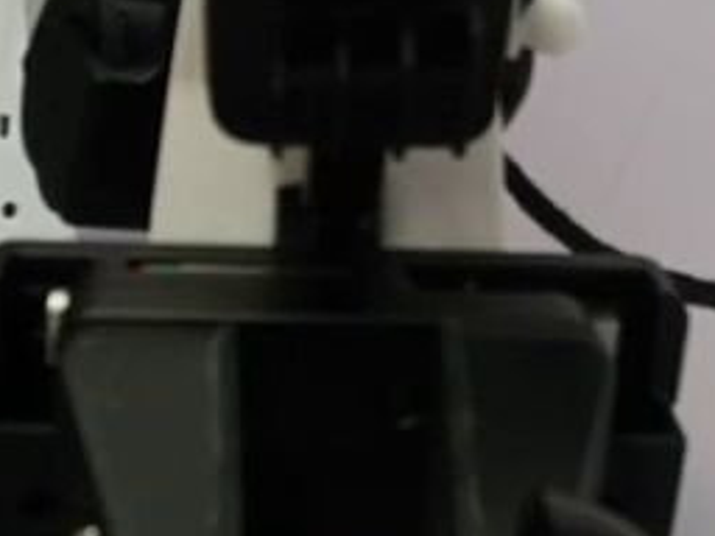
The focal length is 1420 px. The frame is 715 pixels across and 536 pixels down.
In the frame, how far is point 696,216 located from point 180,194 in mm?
554

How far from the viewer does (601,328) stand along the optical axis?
200 millimetres

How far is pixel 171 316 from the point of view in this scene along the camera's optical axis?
0.175 metres

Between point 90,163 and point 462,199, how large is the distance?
116mm

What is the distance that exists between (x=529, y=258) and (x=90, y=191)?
5.02 inches

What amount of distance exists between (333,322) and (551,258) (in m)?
0.042

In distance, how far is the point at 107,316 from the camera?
0.571 ft

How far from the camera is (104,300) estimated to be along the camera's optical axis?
0.179 m

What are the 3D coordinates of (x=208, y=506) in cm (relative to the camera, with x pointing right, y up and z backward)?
(-1.6, -2.6, -15.4)

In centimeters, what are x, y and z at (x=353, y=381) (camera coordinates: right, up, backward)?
(-0.1, -1.4, -17.7)

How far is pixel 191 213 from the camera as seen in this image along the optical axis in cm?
19.9

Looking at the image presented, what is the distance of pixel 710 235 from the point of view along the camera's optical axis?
0.721 m

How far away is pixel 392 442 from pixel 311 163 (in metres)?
0.038

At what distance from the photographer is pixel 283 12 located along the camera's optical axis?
0.151m

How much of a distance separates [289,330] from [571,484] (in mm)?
40

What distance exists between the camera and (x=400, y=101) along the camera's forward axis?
157 mm

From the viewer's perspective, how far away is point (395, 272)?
0.194 m

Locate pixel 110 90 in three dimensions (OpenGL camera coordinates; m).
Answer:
(-0.051, 0.037, -0.292)
